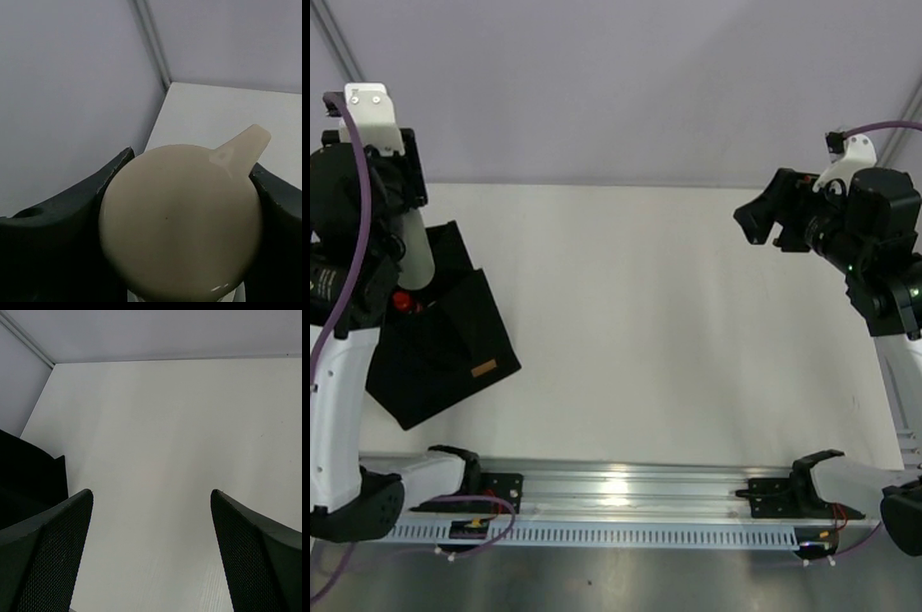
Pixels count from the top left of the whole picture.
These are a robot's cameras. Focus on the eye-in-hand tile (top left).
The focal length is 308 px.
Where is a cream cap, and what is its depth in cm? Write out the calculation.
Location: (180, 219)
Edges: (100, 212), (262, 212)
Size in pixels = 262 - 100 = 162 px
Physical size ≈ 4.6 cm
Distance = focal length · physical size / size in pixels = 308 · 4.6 / 162 = 8.7 cm
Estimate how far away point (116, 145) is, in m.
0.656
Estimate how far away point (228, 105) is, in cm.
76.5
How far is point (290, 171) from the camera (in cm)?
63.9
